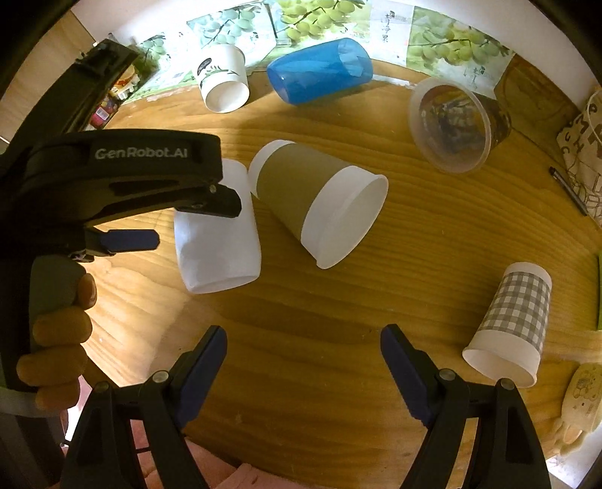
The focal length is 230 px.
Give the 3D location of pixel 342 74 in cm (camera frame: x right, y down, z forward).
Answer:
(4.0, -20.2, 18.1)

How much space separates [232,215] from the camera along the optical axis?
138 millimetres

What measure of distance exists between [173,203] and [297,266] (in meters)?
0.11

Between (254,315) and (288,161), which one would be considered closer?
(288,161)

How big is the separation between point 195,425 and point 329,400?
136mm

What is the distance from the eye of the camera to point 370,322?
0.17 m

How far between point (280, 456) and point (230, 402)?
70 mm

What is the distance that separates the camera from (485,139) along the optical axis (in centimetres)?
12.0

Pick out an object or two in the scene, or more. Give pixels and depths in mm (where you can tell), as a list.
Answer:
- checked paper cup (512, 324)
- blue cup (320, 70): 174 mm
- leaf-print paper cup (224, 85): 185 mm
- brown-sleeved cup (320, 207): 122 mm
- white cup (218, 245): 144 mm
- clear plastic cup (455, 124)

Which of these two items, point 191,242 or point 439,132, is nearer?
point 191,242

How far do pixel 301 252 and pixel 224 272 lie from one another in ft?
0.22

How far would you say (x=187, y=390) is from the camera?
2.68 inches

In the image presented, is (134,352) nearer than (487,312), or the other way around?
(487,312)

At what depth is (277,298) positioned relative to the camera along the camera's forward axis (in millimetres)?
183

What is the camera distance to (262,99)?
227 mm

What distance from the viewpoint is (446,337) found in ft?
0.53

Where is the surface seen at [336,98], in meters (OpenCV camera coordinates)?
(0.037, -0.191, 0.215)

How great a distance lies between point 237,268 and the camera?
0.476 ft
